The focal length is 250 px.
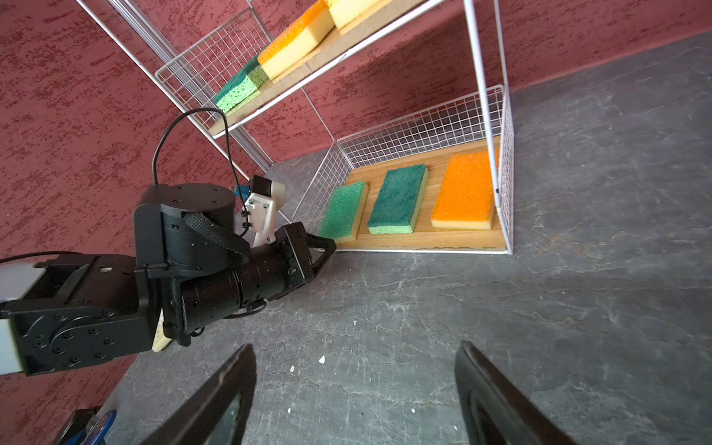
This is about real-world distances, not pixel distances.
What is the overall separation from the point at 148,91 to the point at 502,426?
35.40 inches

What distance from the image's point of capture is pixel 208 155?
77.0cm

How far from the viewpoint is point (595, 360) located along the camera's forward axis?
19.6 centimetres

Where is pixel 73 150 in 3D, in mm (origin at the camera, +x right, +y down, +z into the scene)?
(-607, -133, 544)

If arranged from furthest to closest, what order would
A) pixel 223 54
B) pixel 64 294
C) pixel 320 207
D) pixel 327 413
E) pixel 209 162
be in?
pixel 209 162 > pixel 223 54 > pixel 320 207 > pixel 327 413 > pixel 64 294

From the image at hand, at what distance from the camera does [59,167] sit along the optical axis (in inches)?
20.75

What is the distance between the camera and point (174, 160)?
69.7 cm

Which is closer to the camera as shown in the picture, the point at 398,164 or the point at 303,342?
the point at 303,342

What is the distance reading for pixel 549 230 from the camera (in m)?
0.272

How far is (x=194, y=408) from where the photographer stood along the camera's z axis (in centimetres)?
6.5

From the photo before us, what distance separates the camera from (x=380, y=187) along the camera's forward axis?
0.454 metres

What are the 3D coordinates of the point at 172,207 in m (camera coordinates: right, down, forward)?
(-0.136, -0.006, 0.190)

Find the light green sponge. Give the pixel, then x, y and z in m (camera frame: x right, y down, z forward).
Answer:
(343, 210), at (-0.015, -0.010, 0.440)

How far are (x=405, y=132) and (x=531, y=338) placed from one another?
16.37 inches

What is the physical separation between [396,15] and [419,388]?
0.944 feet

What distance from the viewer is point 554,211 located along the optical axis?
28.0 centimetres

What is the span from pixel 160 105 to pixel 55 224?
351 mm

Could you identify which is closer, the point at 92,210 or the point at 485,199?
the point at 485,199
